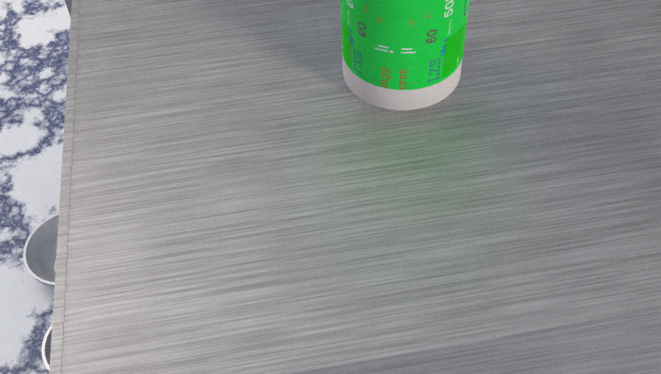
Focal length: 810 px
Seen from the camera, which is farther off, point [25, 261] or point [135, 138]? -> Point [25, 261]
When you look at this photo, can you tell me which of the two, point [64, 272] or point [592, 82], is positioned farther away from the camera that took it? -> Point [592, 82]
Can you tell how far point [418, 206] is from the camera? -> Around 39.5 centimetres
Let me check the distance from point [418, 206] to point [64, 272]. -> Around 17.1 centimetres
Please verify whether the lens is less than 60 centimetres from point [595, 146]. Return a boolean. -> True
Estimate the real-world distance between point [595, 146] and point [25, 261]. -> Around 73.4 centimetres
